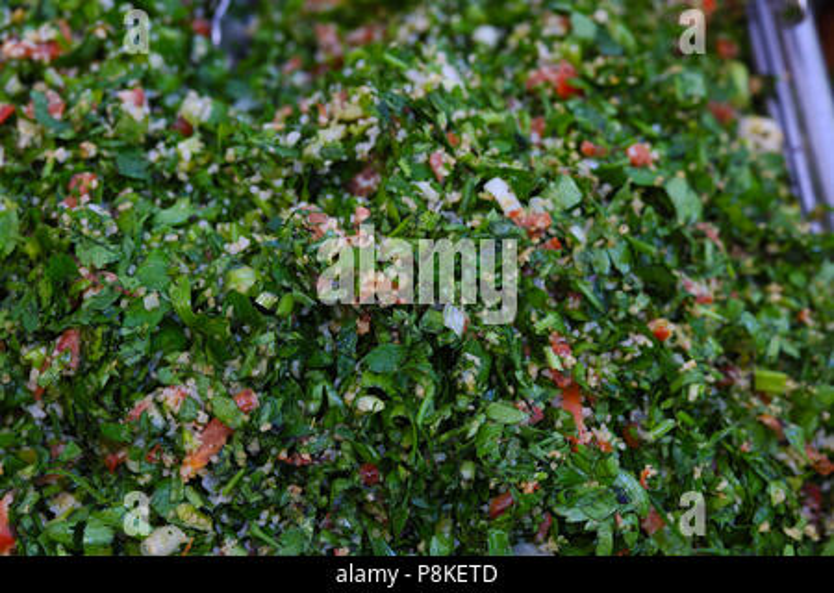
Let me know whether the diced red tomato at pixel x=206, y=449 is farther from the camera than 50 centimeters. Answer yes or no. Answer: No
For the log: distance between the point at x=171, y=291 and the diced red tomato at pixel x=206, y=449? Measure in cm. Leave out the unit. Answer: 3.3
The point at x=701, y=232 from the point at x=695, y=362, distance? Measure in cm. Leave out the unit. Answer: 3.8
the depth at the point at x=695, y=362? Measure in cm. Leave out the unit. Answer: 25.4
is the camera less than 40 centimeters away from the point at x=171, y=291
Answer yes or no. Answer: Yes
Find the distance between the point at x=701, y=232 and the camera. Measure in cm. Leave out the unit. Answer: 27.5
Tell me the distance from the viewpoint to the point at x=332, y=182. Measure in cm. Leave out the unit. Answer: 26.2
